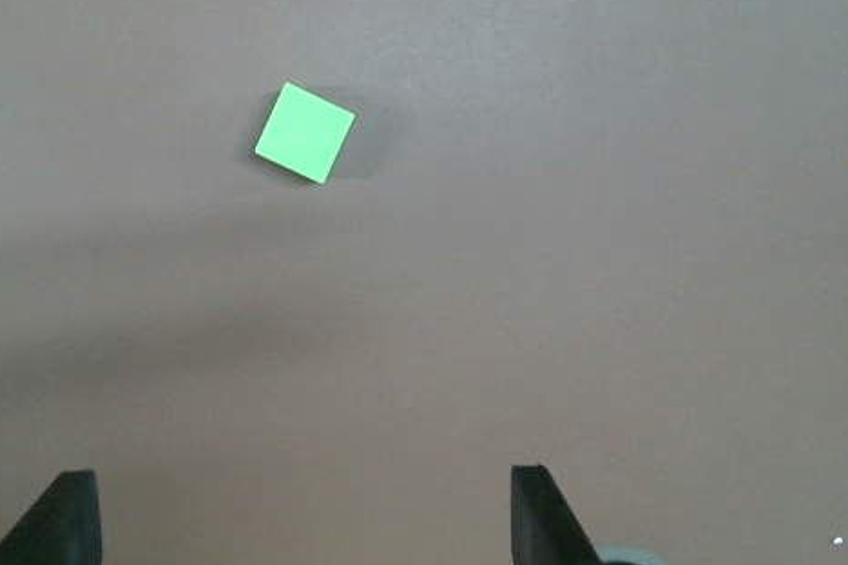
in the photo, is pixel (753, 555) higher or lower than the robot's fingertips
lower
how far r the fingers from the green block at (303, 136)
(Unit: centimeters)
40.8
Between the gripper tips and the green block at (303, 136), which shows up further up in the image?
the green block at (303, 136)
